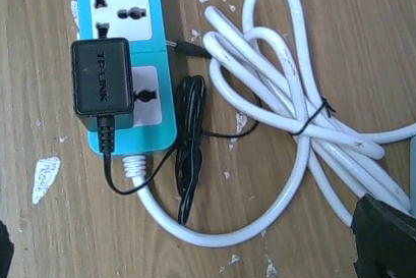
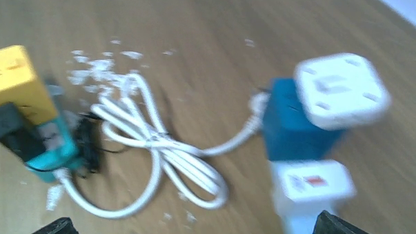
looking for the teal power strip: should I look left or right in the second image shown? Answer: left
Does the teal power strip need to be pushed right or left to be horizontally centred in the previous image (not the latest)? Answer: right
